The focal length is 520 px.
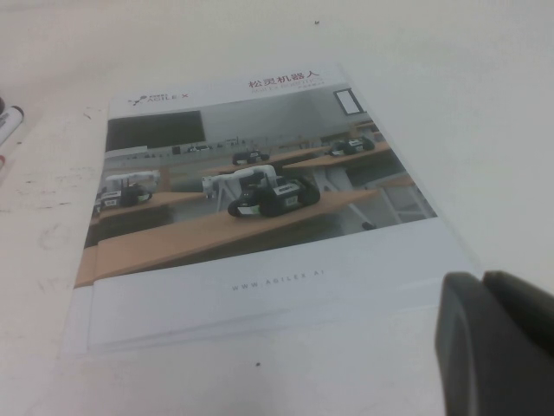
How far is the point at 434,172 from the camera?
365mm

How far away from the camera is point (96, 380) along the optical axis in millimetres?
265

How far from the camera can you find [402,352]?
0.259 meters

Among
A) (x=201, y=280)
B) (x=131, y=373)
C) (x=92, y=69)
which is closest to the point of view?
(x=131, y=373)

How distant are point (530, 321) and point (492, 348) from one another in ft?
0.065

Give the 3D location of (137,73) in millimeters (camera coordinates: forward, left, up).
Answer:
(539, 136, 144)

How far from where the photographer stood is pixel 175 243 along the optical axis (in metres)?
0.333

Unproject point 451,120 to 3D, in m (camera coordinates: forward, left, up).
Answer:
(0.416, -0.143, 0.074)

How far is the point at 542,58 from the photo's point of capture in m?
0.481

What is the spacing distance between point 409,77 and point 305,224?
0.714ft

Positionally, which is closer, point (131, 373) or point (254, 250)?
point (131, 373)

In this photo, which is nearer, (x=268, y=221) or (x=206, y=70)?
(x=268, y=221)

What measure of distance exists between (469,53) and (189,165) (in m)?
0.294

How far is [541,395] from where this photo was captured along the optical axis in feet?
0.196

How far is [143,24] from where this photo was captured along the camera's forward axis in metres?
0.645

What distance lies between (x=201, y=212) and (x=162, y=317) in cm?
8.9

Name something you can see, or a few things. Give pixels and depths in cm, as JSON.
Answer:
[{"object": "robot brochure", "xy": [252, 191], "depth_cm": 36.7}]

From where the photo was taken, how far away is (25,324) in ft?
0.976
